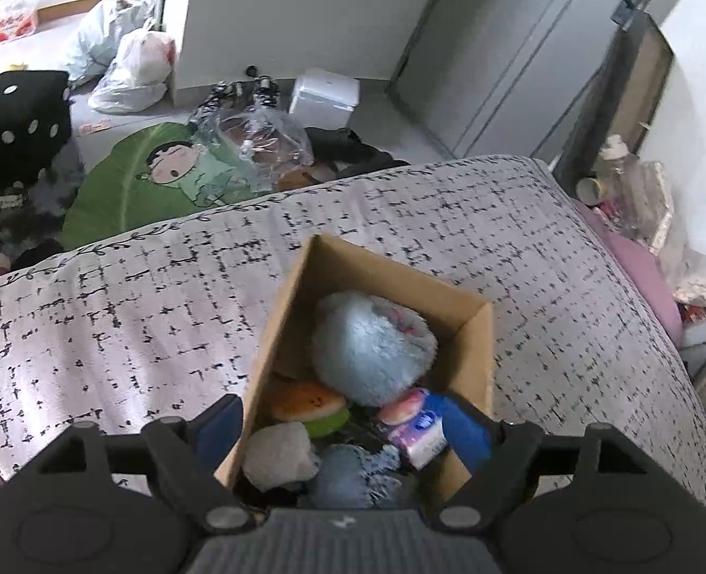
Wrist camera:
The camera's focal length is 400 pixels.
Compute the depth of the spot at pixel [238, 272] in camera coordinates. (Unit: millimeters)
350 mm.
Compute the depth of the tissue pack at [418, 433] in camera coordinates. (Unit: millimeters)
253 mm.
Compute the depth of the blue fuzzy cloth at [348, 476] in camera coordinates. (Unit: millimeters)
228 mm.
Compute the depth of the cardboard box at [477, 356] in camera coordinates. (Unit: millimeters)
287 mm.
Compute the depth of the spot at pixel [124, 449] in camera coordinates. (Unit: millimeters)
79 mm.
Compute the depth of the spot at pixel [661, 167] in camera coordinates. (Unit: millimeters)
600 mm.
